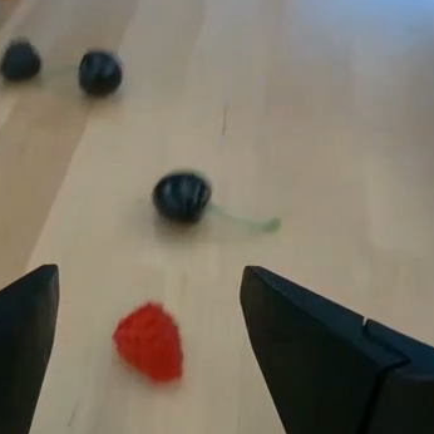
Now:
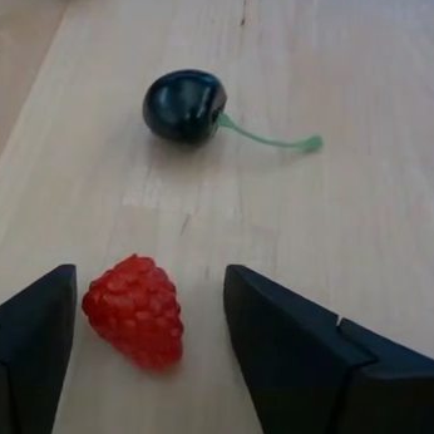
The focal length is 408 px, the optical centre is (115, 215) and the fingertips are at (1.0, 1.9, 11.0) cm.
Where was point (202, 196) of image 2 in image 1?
[195, 260]
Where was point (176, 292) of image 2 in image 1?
[179, 329]
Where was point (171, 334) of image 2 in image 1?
[176, 359]
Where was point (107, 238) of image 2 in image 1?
[126, 290]
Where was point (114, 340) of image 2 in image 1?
[134, 363]
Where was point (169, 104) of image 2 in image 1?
[172, 196]
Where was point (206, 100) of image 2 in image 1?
[197, 194]
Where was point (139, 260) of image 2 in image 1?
[153, 305]
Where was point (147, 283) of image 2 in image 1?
[158, 321]
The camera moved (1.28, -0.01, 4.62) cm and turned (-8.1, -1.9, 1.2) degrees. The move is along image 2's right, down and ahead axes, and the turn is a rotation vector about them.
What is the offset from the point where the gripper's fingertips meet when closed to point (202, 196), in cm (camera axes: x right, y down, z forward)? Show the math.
In image 1: (195, 260)
Lens distortion: small
With the camera's turn undone = (195, 260) rotated by (8.1, 1.9, -1.2) degrees = (209, 200)
Shift in x = 209 - 202 = 7 px, too small to triangulate
Depth: about 12.3 cm
Right of the camera = (x - centre x) * depth / focal length = (202 - 115) * 12.3 / 408 = 2.6 cm
Down from the camera = (y - centre y) * depth / focal length = (196 - 215) * 12.3 / 408 = -0.6 cm
From the fingertips = (right, down, depth) - fingertips = (2.6, -0.6, 12.3) - (1.0, 1.9, 11.0) = (1.6, -2.5, 1.3) cm
Between the fingers? no
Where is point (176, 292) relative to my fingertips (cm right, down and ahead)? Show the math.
In image 1: (179, 329)
Lens distortion: small
With the camera's turn undone = (179, 329) rotated by (8.1, 1.9, -1.2) degrees = (193, 268)
Shift in y = 268 - 292 = -24 px
Pixels from centre = 268 - 215 = 53 px
Depth = (focal length * move down - pixels from centre * move ahead) / shift = (408 * (-0.01) - 53 * 4.62) / (-24) = (-4.08 - 244.86) / (-24) = -248.94 / (-24) = 10.4 cm
Right of the camera = (x - centre x) * depth / focal length = (176 - 115) * 10.4 / 408 = 1.6 cm
Down from the camera = (y - centre y) * depth / focal length = (292 - 215) * 10.4 / 408 = 2.0 cm
From the fingertips = (right, down, depth) - fingertips = (1.6, 2.0, 10.4) - (1.0, 1.9, 11.0) = (0.6, 0.1, -0.6) cm
Between the fingers? yes
